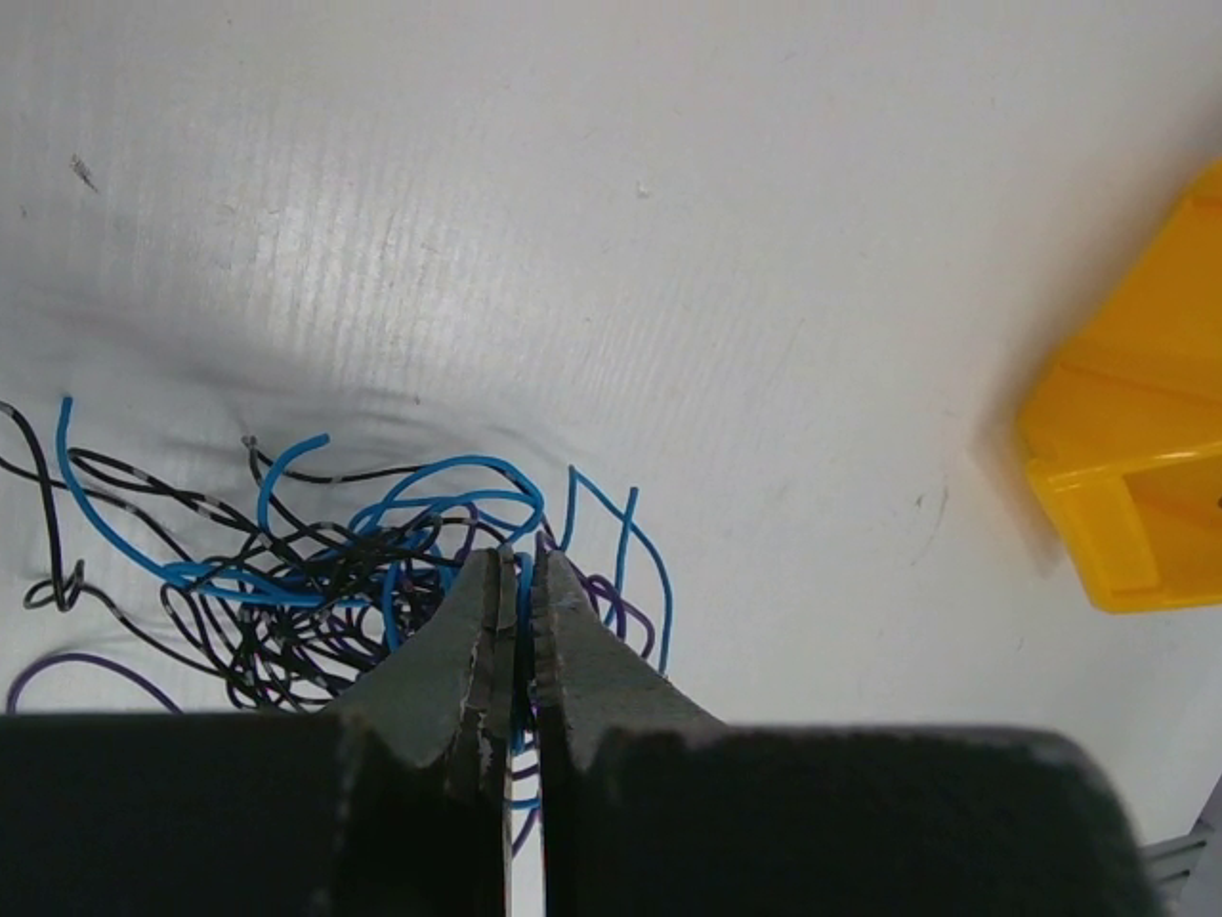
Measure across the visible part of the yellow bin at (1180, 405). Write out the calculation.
Real size ~ 16.9 cm
Opposite edges: (1177, 207), (1177, 606)
Apparent size = 606 - 207 = 399 px
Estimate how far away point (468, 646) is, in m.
0.095
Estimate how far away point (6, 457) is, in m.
0.178
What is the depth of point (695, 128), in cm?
23.0
